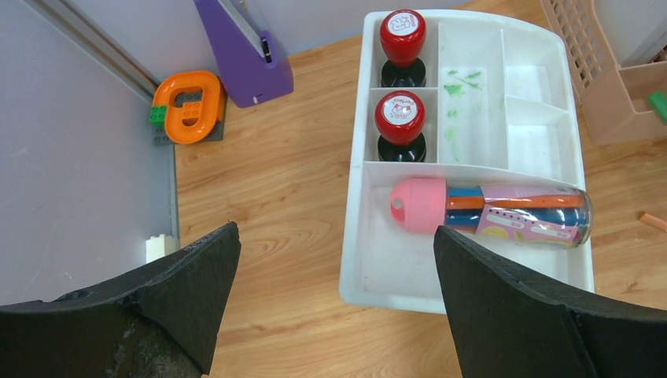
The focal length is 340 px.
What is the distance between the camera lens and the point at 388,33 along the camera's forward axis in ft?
0.84

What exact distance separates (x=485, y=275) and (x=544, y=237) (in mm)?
170

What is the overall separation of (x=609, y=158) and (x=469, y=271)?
0.49 m

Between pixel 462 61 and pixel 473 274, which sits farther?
pixel 462 61

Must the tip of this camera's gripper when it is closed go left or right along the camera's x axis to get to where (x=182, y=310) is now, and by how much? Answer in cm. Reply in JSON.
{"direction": "left", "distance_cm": 4.2}

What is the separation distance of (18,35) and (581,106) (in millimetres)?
747

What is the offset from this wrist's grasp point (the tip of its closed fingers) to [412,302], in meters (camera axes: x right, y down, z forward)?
(0.047, 0.052, 0.062)

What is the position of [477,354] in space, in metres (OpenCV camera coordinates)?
(0.043, 0.050, 0.103)

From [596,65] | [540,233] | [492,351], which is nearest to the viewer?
[492,351]

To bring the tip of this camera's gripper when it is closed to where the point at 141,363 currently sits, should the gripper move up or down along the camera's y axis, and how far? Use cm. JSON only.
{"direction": "down", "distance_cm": 2.1}

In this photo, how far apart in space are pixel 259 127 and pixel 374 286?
0.39 m

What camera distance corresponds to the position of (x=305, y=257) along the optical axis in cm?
49.9

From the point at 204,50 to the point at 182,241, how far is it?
330mm

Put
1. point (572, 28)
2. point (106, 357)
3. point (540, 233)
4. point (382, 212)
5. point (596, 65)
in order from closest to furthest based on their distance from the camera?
point (106, 357)
point (540, 233)
point (382, 212)
point (596, 65)
point (572, 28)

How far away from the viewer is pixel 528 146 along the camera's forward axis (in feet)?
0.94

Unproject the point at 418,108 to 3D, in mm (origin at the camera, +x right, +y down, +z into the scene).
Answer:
(55, -58, 237)

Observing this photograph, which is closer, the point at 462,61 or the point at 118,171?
the point at 462,61

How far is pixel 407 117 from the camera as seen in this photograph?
9.31 inches

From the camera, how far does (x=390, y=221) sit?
29.0 cm

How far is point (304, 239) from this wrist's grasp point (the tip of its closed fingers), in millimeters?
366

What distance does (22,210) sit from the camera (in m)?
0.36

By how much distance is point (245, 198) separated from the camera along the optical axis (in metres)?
0.54

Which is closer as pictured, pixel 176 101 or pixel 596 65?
pixel 596 65

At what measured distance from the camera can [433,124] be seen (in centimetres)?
26.7

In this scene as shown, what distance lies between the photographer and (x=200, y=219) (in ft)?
1.79

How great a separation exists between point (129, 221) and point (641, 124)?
28.04 inches

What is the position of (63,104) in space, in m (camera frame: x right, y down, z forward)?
(-0.362, -0.115, 0.439)
